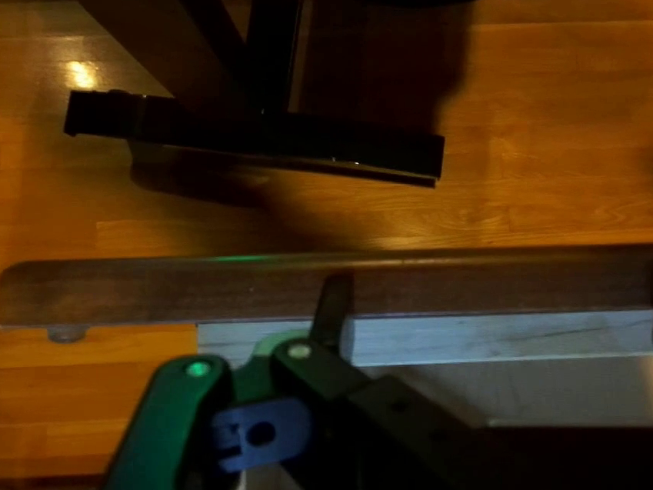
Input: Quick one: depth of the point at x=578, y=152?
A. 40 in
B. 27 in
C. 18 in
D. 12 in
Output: A. 40 in
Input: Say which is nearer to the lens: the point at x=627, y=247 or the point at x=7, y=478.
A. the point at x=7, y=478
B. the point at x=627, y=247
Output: B. the point at x=627, y=247
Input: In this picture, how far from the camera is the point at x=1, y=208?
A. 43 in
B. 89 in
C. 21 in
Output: A. 43 in
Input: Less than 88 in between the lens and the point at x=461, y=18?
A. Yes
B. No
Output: A. Yes
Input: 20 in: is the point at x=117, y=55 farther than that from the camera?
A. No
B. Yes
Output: B. Yes
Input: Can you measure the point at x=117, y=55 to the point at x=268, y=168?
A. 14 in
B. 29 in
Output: A. 14 in
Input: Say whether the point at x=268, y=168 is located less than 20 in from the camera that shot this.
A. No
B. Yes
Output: A. No
